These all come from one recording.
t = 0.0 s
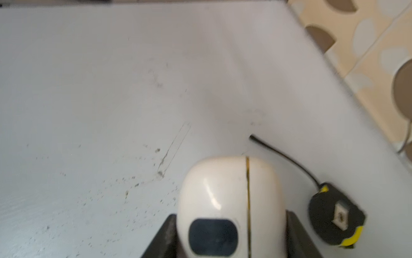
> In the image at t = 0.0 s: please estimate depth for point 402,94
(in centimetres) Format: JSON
{"result_cm": 38.0}
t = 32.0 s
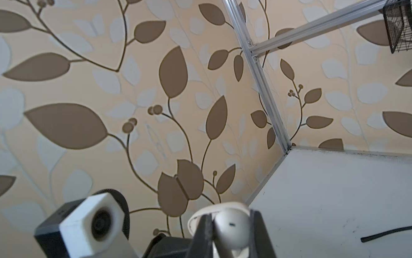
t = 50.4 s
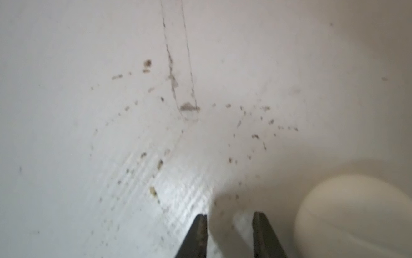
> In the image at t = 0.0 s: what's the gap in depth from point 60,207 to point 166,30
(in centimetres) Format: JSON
{"result_cm": 14.8}
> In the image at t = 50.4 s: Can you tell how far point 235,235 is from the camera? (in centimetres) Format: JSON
{"result_cm": 10.7}
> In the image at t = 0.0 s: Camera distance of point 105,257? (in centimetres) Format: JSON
{"result_cm": 26.3}
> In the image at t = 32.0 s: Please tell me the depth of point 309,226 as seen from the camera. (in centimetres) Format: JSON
{"result_cm": 54.6}
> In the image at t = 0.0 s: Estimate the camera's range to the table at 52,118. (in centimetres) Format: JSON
{"result_cm": 31.8}
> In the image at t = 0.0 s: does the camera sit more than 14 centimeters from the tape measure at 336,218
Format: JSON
{"result": true}
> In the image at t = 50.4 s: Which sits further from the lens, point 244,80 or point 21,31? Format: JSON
{"result": "point 21,31"}
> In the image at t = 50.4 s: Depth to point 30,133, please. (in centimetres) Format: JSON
{"result_cm": 13.8}
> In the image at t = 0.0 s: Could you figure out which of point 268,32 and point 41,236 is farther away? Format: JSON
{"result": "point 268,32"}
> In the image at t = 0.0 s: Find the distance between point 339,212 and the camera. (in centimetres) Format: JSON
{"result_cm": 28.8}
